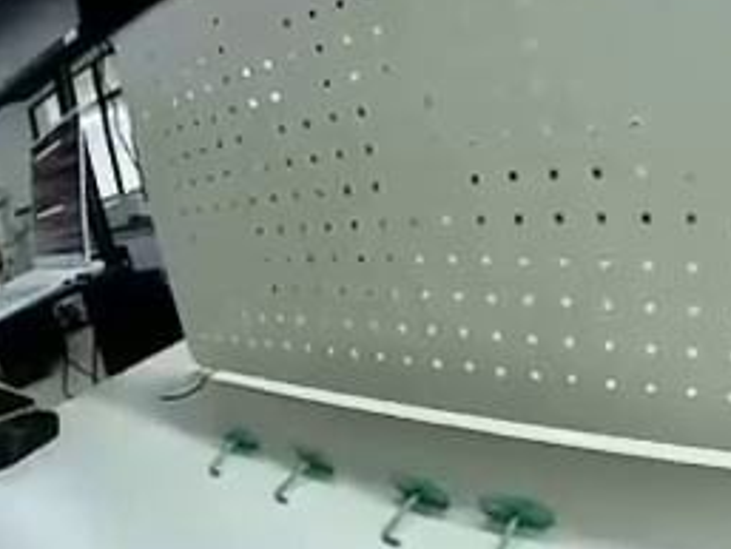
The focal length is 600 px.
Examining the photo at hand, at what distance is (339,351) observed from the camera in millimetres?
486

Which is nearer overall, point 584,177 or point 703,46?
point 703,46

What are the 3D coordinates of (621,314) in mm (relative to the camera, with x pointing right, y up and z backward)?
(149, -21, -328)

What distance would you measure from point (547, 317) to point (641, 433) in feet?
0.316

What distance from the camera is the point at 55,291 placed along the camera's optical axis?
78.6 cm

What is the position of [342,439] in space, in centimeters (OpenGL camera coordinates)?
(-1.8, -12.5, -44.7)

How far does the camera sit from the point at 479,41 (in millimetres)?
330

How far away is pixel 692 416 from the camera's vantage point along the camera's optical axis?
315 mm

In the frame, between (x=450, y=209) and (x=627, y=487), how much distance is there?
0.671 ft

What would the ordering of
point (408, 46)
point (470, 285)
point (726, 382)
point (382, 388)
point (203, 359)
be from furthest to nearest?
point (203, 359)
point (382, 388)
point (470, 285)
point (408, 46)
point (726, 382)

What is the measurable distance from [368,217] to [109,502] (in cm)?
29.4

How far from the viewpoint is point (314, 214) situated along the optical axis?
0.454 meters

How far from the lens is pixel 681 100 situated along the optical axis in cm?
27.1

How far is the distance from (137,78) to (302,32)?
22.6 cm

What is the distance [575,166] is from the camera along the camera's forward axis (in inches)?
12.60

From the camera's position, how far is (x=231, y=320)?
56.6cm

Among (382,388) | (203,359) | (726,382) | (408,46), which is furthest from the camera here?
(203,359)

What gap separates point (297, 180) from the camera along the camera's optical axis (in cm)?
45.4

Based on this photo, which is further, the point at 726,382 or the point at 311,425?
the point at 311,425

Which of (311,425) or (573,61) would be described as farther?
(311,425)

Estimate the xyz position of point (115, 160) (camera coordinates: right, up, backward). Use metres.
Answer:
(-2.027, 0.964, -4.550)

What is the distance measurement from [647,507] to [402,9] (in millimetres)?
332

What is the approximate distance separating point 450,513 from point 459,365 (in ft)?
0.371
